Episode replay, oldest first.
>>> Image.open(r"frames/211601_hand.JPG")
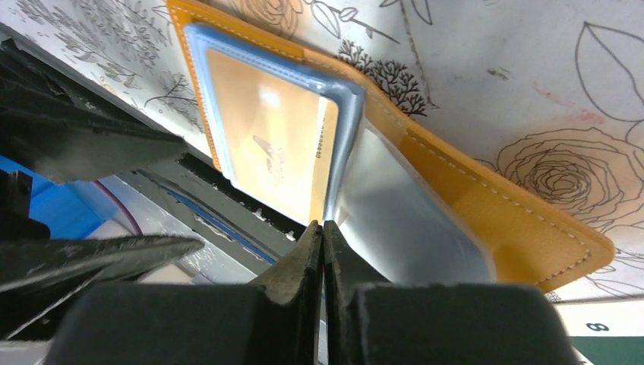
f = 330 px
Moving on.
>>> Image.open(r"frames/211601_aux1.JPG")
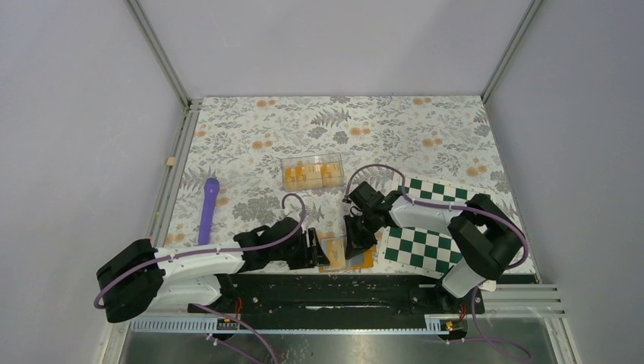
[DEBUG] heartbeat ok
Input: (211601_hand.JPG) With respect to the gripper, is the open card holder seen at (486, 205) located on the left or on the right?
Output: right
